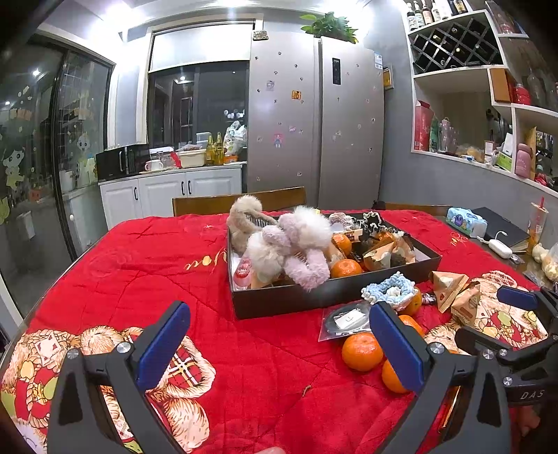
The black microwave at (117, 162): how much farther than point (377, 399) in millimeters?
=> 1162
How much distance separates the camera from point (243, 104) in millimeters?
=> 1676
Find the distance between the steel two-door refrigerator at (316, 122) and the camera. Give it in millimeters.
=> 1117
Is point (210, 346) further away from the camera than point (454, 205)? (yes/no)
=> no
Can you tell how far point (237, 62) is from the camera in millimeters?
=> 1490
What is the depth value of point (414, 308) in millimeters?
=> 201
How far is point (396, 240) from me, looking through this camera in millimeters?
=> 298
